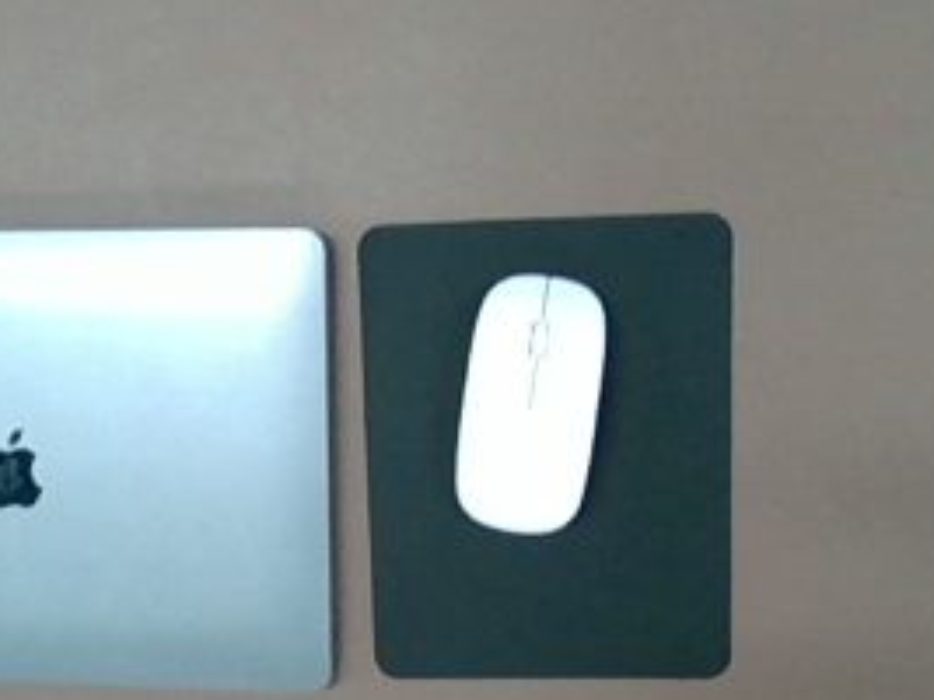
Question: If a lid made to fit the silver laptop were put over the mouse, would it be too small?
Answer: no

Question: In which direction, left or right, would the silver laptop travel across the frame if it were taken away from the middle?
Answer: left

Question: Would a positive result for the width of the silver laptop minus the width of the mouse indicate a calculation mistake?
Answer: no

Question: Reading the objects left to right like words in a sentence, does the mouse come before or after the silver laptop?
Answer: after

